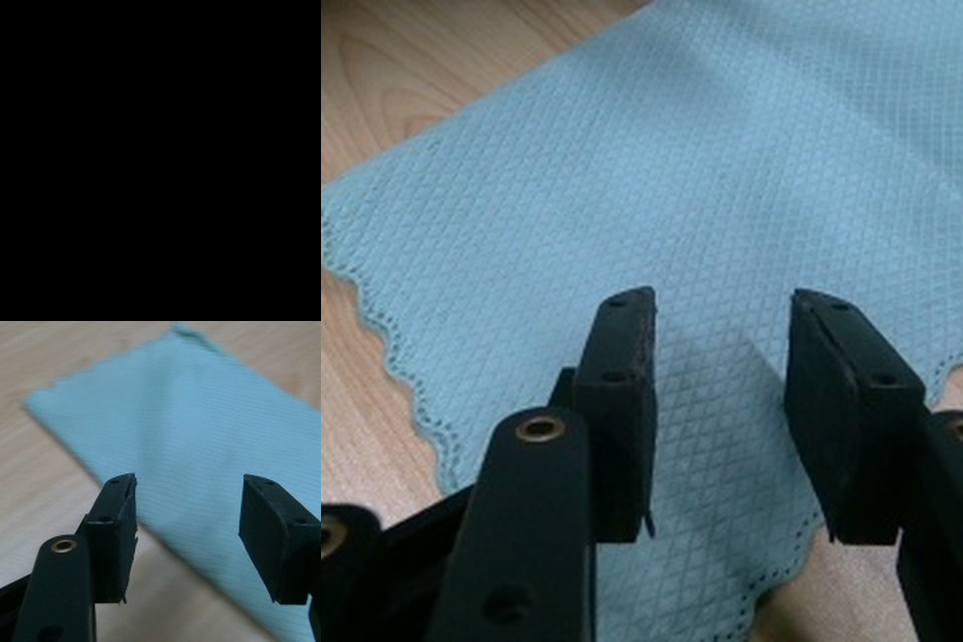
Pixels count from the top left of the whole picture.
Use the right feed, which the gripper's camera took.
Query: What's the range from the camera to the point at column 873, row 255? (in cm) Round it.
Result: roughly 13 centimetres
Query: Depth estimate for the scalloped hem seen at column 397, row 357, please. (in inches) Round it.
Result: roughly 5 inches
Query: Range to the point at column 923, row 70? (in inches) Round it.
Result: roughly 6 inches
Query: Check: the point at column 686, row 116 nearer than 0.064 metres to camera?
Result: no
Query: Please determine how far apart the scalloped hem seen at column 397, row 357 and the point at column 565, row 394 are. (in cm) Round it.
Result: roughly 6 centimetres
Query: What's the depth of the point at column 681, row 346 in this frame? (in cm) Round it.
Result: roughly 11 centimetres
